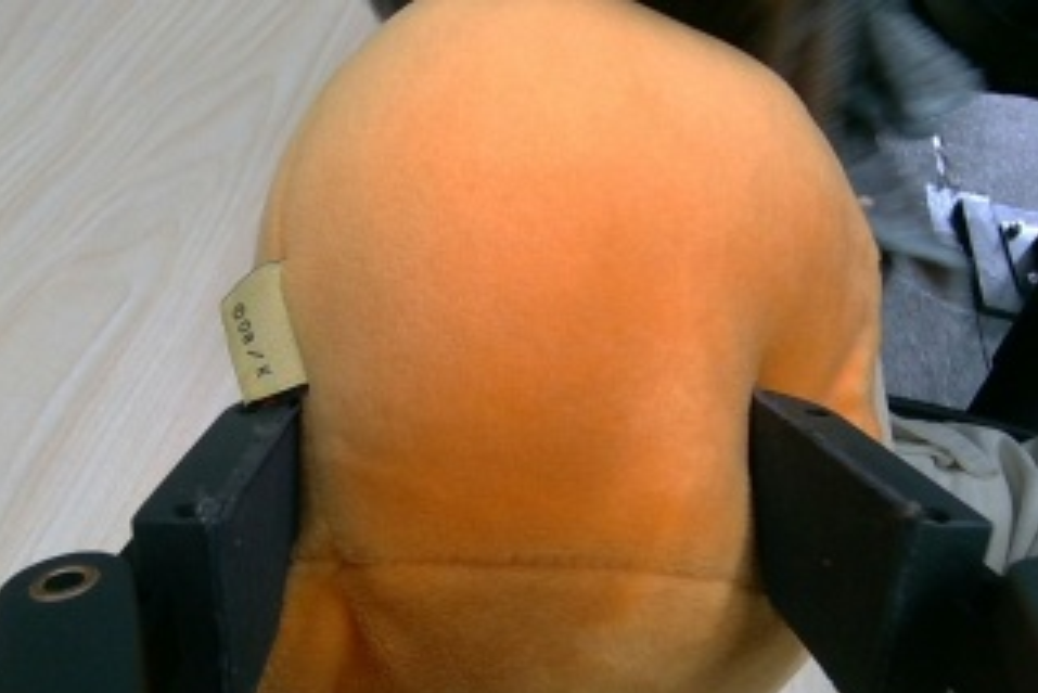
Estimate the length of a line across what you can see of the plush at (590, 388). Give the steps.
Real size ~ 7.6 cm
Edges: (310, 383), (873, 394)
Size in the image = sqrt((873 - 310)**2 + (394 - 383)**2) = 563 px
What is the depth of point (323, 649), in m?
0.08
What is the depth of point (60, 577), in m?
0.06
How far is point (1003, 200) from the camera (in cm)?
131.3
